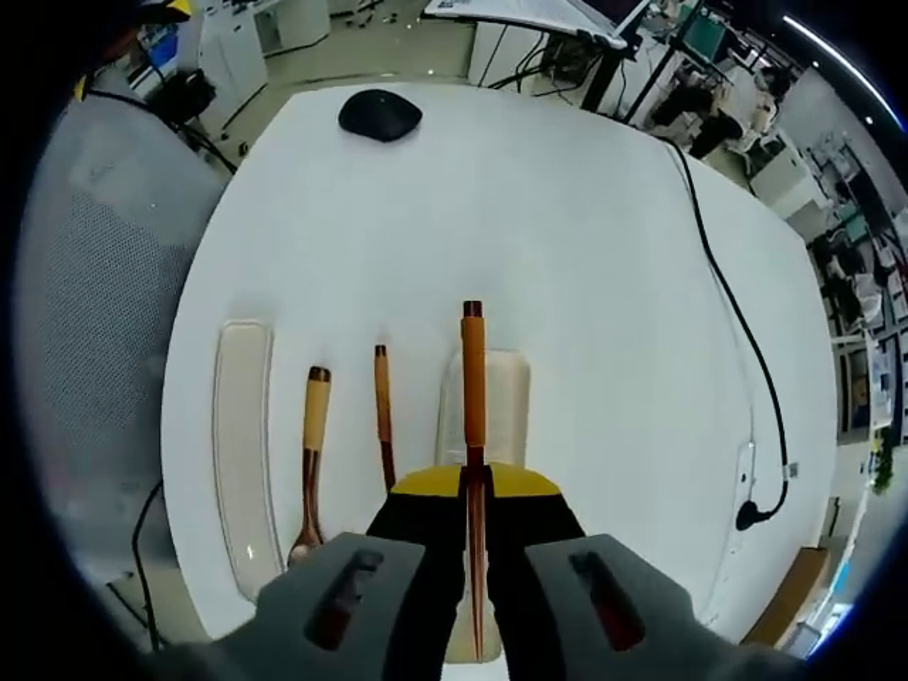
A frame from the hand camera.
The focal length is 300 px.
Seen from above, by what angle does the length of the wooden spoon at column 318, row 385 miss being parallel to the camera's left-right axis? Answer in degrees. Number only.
79

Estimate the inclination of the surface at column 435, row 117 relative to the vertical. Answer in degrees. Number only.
90

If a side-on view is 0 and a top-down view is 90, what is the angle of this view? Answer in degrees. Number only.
75

